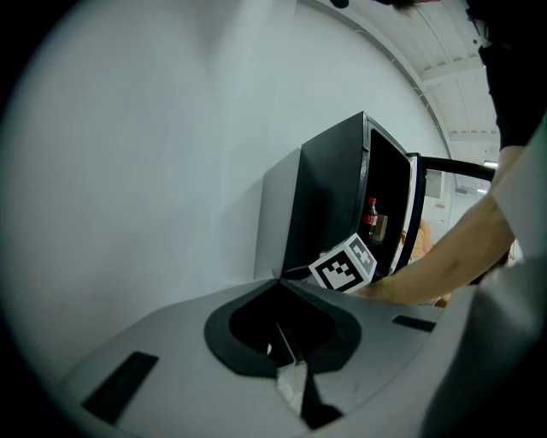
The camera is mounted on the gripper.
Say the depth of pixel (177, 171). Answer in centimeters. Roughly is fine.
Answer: 38
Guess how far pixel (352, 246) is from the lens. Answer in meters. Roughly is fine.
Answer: 0.16
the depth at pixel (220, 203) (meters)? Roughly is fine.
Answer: 0.46
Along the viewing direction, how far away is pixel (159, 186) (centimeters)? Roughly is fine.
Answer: 36
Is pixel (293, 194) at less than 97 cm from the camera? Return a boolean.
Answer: true
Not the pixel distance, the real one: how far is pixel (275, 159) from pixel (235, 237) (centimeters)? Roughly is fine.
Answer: 38
